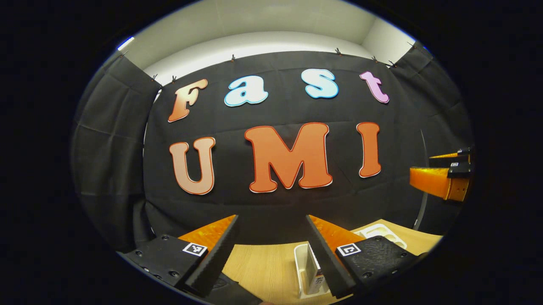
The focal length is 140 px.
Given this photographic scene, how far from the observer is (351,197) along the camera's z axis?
1.854 feet

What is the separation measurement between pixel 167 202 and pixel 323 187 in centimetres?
92.7

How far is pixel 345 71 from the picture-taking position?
1.980 ft

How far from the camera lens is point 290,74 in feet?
2.054

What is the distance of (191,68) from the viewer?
0.751 m

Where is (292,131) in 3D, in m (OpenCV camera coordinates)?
(0.093, -0.118, 0.588)

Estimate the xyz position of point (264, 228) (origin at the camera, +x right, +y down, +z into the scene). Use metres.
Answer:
(-0.031, 0.418, 0.584)

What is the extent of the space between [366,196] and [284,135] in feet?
1.870

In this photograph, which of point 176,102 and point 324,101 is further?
point 176,102

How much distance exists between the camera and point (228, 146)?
2.008 feet

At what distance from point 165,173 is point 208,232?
0.809m

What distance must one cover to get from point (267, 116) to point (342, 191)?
1.788ft

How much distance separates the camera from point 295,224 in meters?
0.575

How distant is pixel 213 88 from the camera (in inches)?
26.20

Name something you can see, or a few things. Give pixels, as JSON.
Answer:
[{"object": "white bookshelf", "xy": [300, 264]}, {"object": "wooden table", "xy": [263, 271]}]

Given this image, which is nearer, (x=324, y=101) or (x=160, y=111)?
(x=324, y=101)

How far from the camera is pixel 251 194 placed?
588 millimetres
